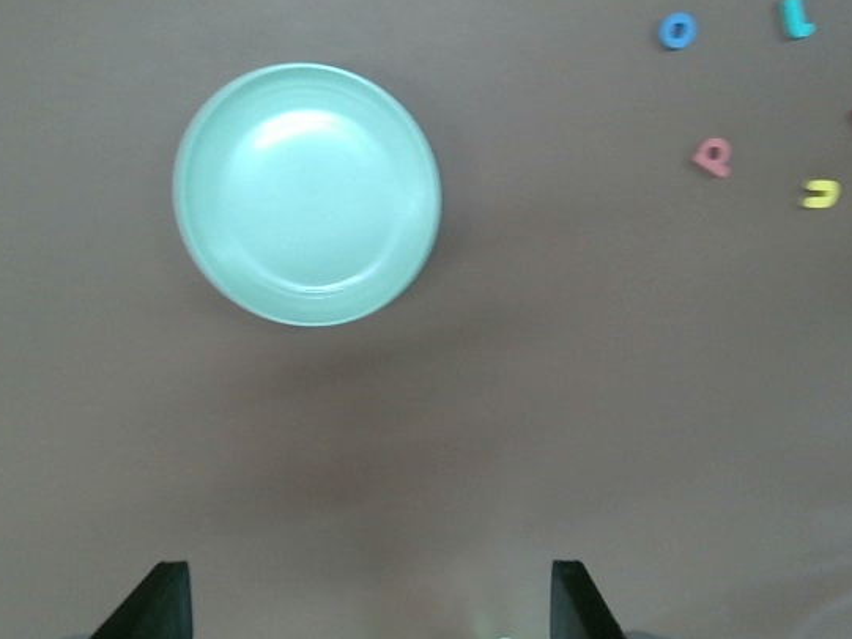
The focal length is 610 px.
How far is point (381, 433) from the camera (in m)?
0.561
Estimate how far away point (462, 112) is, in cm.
47.6
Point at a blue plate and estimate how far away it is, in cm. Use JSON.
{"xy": [309, 188], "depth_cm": 48.2}
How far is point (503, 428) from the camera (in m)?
0.569
